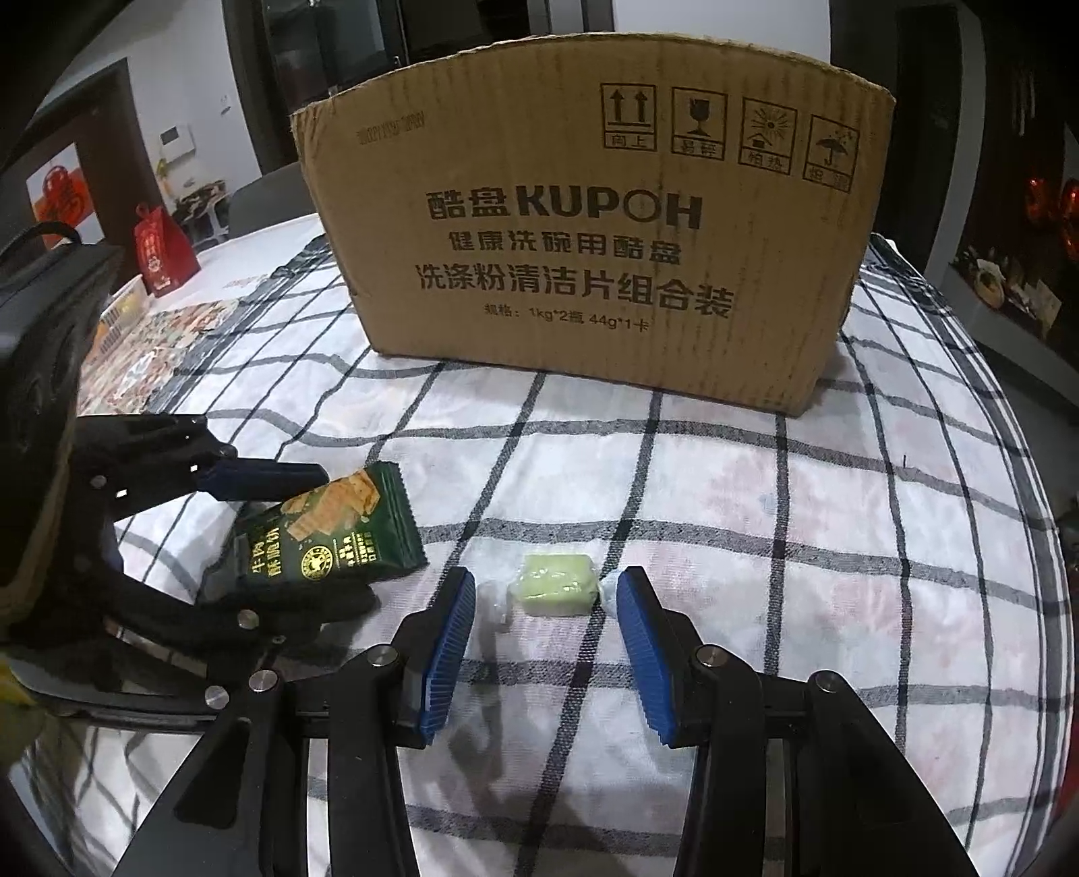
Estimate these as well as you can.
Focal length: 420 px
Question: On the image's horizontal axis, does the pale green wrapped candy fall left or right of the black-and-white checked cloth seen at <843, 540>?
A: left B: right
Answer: A

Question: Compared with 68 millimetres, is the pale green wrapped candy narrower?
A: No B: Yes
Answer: B

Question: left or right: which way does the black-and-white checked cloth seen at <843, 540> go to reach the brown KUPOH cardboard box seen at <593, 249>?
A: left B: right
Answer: A

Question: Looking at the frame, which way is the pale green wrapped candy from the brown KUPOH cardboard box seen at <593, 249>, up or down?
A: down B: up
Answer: A

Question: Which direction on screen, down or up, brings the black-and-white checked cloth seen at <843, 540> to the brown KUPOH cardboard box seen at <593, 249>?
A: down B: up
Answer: B

